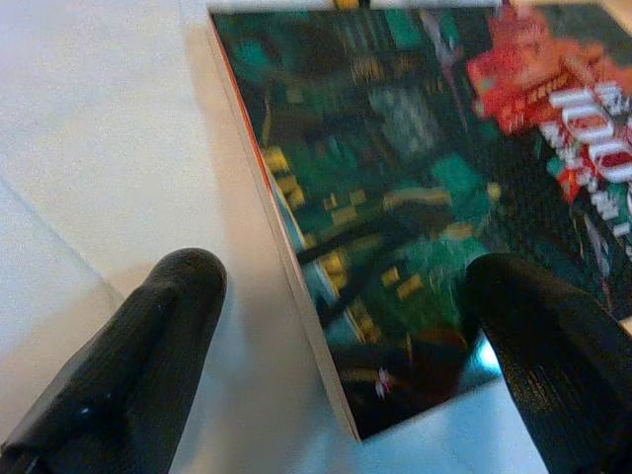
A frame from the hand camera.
The book at (415,167) appears at a camera distance of 12.2 centimetres.
From the viewpoint of this photo, the point at (24,270) is 9.9 centimetres away.
Along the camera's viewing axis, the point at (584,148) is 14.1 centimetres out.
Seen from the camera, of the point at (76,247) and the point at (156,15) the further one is the point at (156,15).
